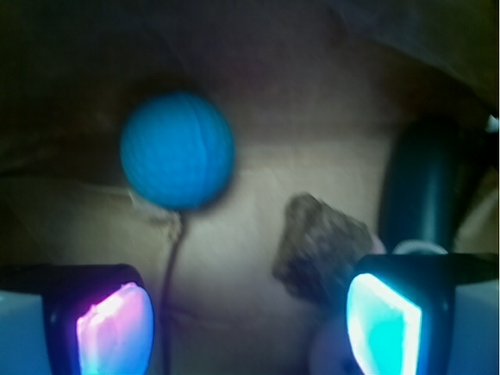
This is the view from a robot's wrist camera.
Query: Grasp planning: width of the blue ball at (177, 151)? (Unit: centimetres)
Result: 4.1 cm.
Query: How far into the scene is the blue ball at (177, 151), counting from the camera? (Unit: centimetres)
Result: 8.4 cm.
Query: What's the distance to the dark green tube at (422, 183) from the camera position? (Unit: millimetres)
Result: 94 mm.
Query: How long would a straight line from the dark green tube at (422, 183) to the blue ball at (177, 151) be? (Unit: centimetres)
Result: 9.1 cm.
